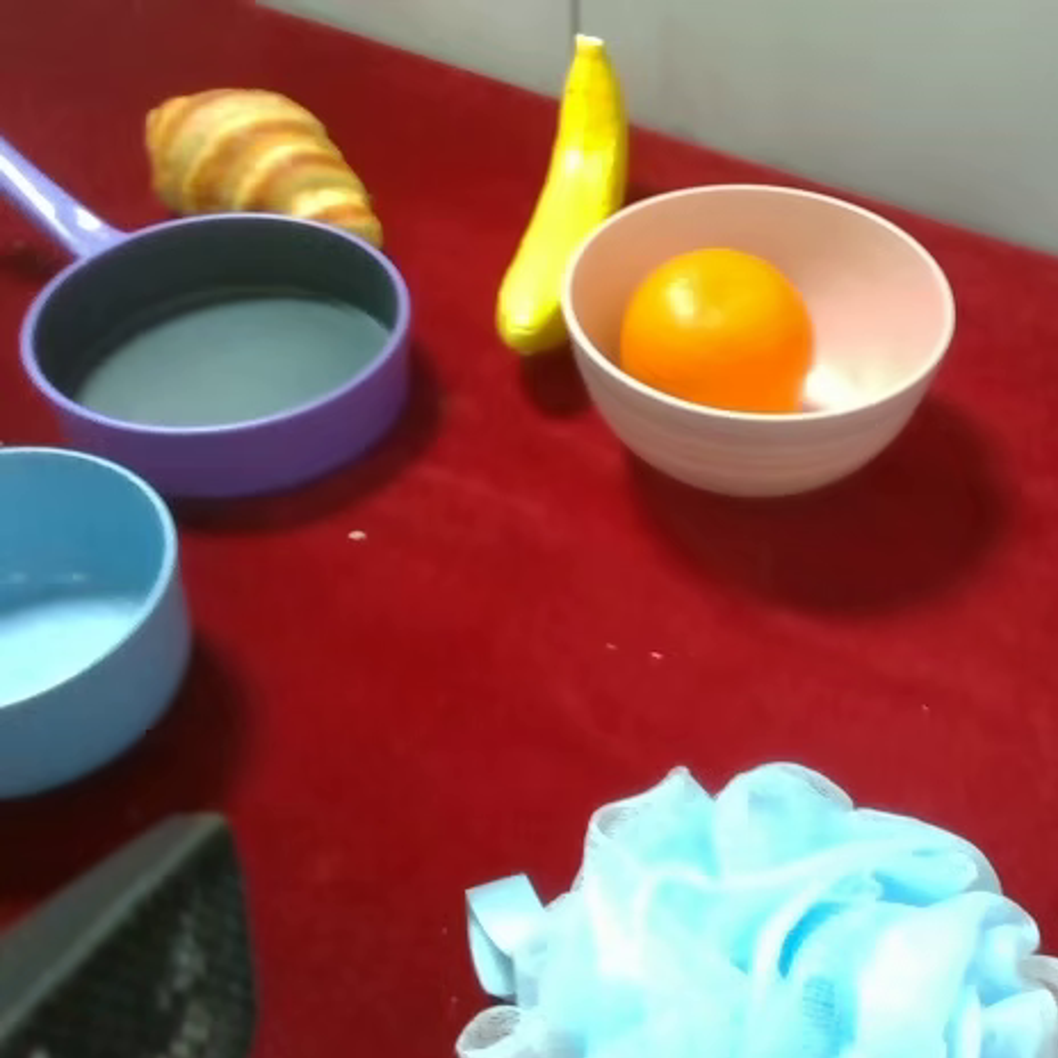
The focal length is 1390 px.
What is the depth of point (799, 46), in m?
0.720
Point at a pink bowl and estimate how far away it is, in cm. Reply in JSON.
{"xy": [879, 343], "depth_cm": 59.9}
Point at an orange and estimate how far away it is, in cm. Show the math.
Position in the image: (717, 327)
Opposite edges: (626, 309), (812, 346)
Apparent span = sqrt((812 - 626)**2 + (346 - 309)**2) = 190 px
Actual span ~ 7.3 cm
Distance = focal length * actual span / apparent span = 1390 * 7.3 / 190 = 53.4 cm
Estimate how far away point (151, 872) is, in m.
0.096
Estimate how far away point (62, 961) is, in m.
0.085
